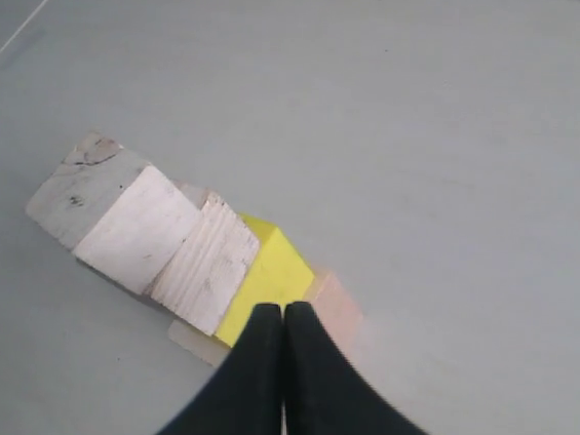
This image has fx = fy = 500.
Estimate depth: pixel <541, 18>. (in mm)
438 millimeters, roughly.

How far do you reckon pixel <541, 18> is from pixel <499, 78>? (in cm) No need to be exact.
Around 7 centimeters.

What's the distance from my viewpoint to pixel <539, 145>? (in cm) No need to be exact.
38 centimeters, roughly.

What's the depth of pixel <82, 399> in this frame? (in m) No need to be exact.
Looks like 0.41 meters.

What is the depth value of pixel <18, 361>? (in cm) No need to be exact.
Somewhere near 45 centimeters.

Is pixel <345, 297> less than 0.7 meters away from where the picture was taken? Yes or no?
Yes

